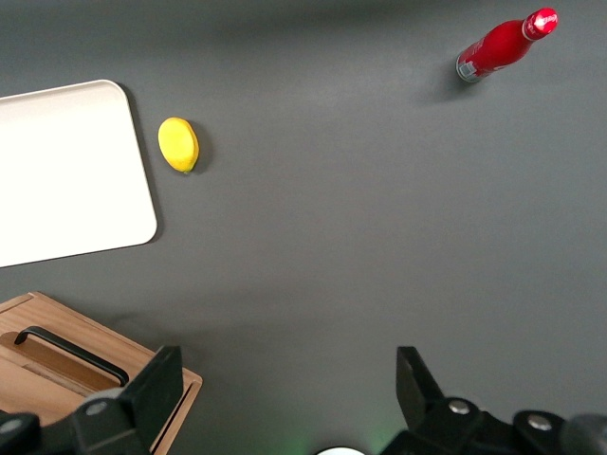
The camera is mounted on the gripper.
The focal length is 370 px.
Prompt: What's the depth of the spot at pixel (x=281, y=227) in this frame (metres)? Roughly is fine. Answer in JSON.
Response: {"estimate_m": 0.63}

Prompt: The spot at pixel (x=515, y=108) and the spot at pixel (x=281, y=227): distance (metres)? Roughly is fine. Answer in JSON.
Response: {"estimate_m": 0.43}

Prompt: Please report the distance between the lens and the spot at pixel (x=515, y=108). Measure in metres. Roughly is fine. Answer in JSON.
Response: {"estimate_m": 0.59}

